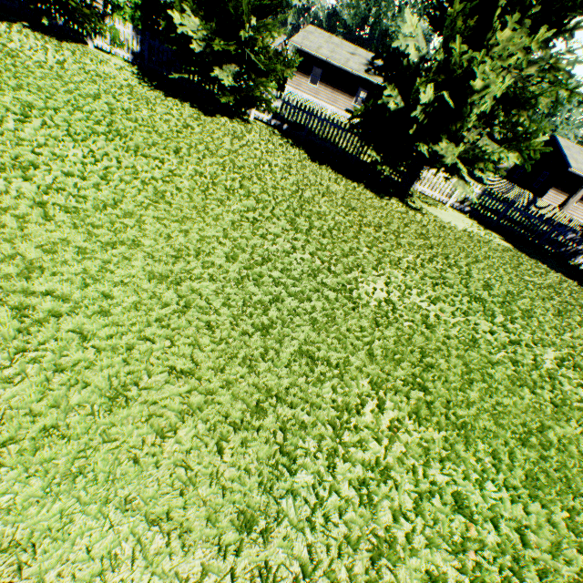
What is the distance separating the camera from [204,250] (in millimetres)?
3918

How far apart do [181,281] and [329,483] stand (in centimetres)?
244

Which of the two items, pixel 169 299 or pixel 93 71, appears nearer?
pixel 169 299

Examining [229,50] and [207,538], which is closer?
[207,538]

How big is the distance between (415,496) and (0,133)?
273 inches

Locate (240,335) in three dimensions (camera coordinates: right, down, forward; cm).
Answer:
(-53, 46, 301)

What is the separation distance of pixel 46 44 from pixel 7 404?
13.7m

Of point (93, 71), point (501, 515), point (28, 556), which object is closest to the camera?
point (28, 556)

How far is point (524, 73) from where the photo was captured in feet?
25.4

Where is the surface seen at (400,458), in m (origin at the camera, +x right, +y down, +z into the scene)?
(0.95, 1.46, 2.55)

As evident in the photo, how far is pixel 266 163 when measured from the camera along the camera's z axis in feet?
26.6

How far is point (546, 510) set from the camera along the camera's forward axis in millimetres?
2668

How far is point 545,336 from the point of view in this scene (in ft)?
18.9

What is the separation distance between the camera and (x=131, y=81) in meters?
10.0

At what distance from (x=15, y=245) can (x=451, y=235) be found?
33.0ft

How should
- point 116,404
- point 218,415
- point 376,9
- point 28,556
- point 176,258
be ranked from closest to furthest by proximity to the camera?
1. point 28,556
2. point 116,404
3. point 218,415
4. point 176,258
5. point 376,9

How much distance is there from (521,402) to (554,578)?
1.99 metres

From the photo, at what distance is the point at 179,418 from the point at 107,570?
84cm

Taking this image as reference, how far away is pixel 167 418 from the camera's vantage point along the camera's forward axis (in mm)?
2135

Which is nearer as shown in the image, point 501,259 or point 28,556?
point 28,556

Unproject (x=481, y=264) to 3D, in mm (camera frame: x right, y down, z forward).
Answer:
(5238, -741, 8039)

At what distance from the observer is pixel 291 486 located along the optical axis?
6.68ft

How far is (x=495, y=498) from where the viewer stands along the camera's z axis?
2.59m
